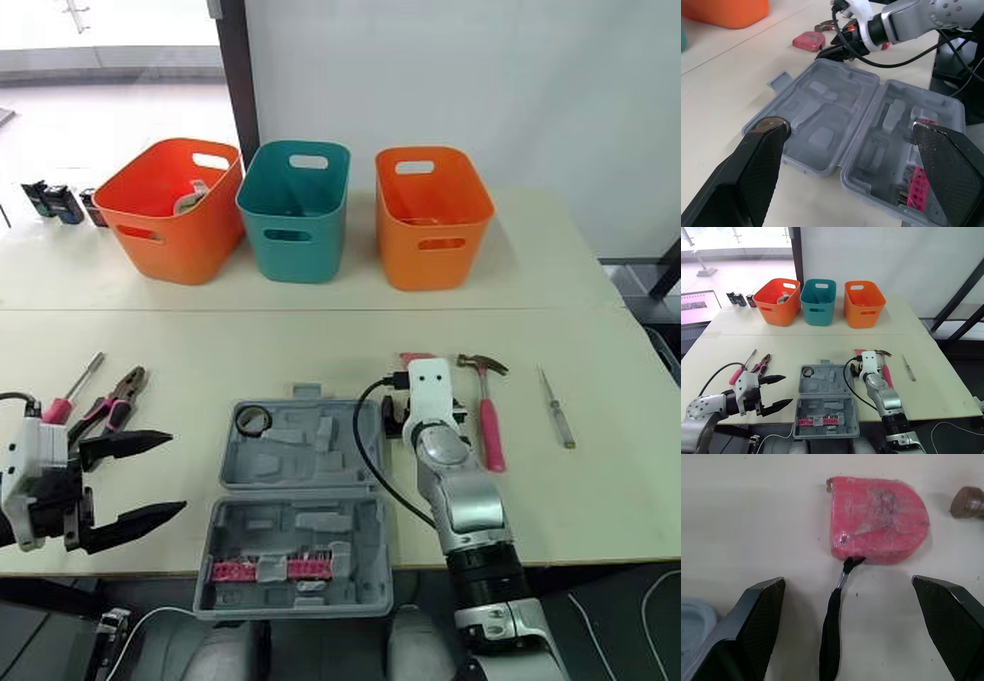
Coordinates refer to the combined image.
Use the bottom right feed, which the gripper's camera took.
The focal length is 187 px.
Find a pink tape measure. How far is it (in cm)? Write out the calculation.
Position in the image: (878, 520)
Endpoints: (830, 520), (929, 520)
Apparent size = 929 - 830 = 99 px
Physical size: about 5.7 cm
Depth = focal length * physical size / apparent size = 187 * 5.7 / 99 = 10.8 cm
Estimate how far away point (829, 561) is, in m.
0.11
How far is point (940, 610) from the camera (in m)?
0.08
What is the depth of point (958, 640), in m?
0.07
